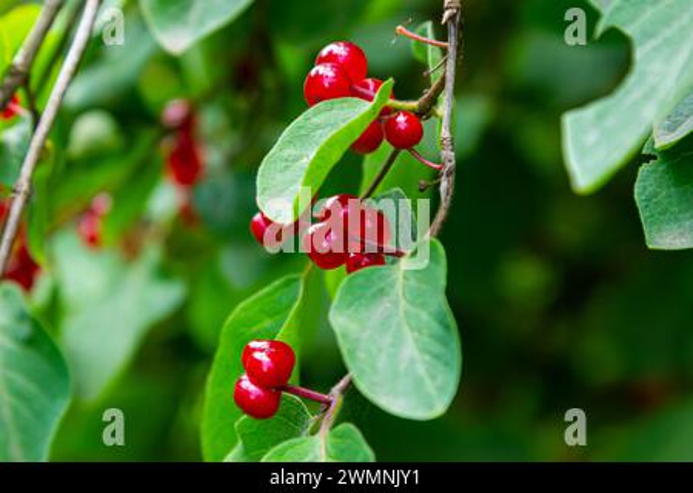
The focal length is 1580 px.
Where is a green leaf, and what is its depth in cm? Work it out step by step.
Position in the image: (227, 359)
Edge pixels: (202, 449), (287, 276)
Span in pixels = √((287 − 202)² + (449 − 276)²) = 193 px
True span ≈ 3.4 cm
Depth = focal length × true span ÷ span in pixels = 1580 × 3.4 ÷ 193 = 27.8 cm
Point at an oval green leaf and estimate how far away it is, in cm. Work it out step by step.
Position in the image: (401, 335)
Edge pixels: (390, 265), (415, 418)
Span in pixels = √((415 − 390)² + (418 − 265)²) = 155 px
True span ≈ 2.2 cm
Depth = focal length × true span ÷ span in pixels = 1580 × 2.2 ÷ 155 = 22.4 cm
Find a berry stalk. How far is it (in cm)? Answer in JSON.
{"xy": [307, 393], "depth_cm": 24.5}
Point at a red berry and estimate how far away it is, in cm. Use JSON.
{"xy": [268, 362], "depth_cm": 24.6}
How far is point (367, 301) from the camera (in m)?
0.23
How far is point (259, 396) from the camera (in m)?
0.25
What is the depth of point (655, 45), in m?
0.22
